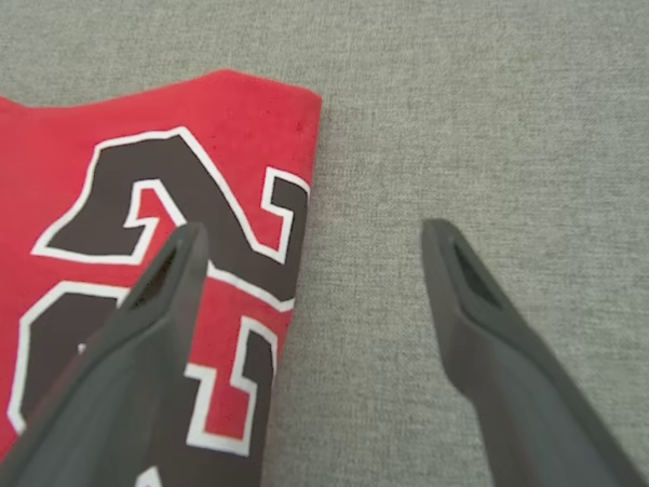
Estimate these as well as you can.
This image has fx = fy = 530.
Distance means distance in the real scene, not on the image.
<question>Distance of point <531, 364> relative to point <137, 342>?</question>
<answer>5.5 cm.</answer>
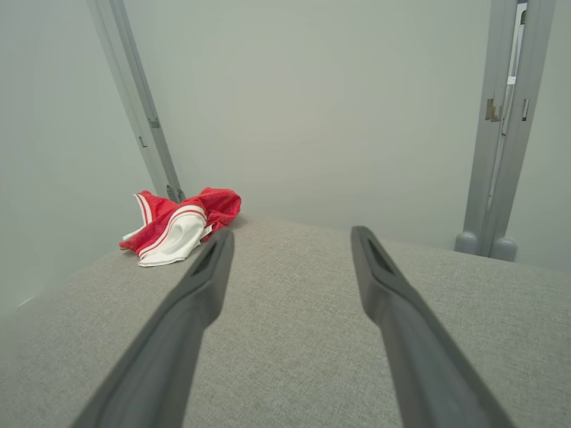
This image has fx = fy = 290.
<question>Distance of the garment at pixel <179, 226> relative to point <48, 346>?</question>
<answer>20.2 cm.</answer>
